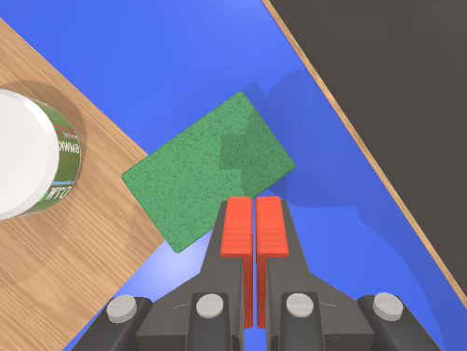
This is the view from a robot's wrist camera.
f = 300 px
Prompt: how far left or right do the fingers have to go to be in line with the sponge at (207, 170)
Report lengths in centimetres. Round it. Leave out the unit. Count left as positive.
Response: +3

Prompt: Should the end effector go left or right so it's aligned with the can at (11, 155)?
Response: left

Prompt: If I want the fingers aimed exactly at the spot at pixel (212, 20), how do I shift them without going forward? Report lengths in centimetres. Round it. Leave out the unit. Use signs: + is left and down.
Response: (+3, -6)

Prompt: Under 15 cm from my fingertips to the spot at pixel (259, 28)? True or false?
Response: false

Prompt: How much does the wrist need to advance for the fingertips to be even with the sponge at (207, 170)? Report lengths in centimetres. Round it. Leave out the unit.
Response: 10

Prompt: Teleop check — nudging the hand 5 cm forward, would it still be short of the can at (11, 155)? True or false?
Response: true

